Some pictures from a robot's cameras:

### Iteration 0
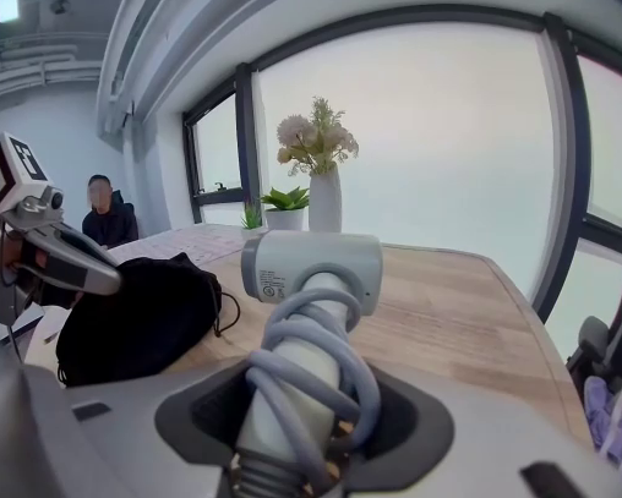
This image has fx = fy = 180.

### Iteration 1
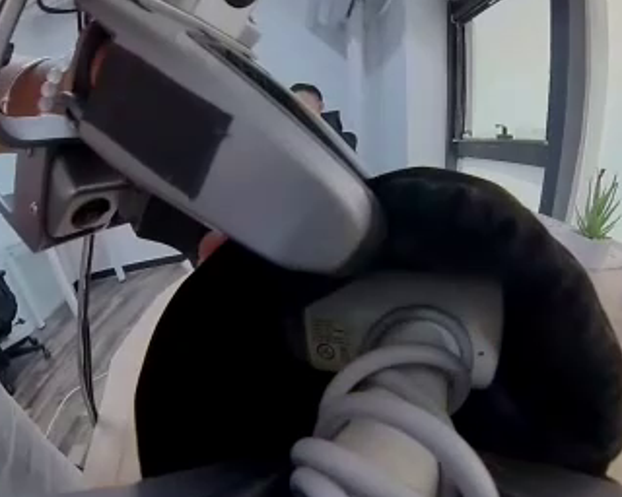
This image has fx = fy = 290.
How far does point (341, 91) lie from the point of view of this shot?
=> 247.5 cm
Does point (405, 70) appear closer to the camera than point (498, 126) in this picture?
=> No
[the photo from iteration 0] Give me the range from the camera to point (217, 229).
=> 81.2 cm
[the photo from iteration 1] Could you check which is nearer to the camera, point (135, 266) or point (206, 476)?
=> Point (206, 476)
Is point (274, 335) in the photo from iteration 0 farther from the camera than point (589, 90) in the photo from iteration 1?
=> No
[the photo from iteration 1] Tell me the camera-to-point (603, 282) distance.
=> 25.7 cm
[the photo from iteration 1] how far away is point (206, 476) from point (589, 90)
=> 129.9 cm
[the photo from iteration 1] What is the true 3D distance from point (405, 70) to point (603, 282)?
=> 175.8 cm
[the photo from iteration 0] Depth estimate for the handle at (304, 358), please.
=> 7.5 cm
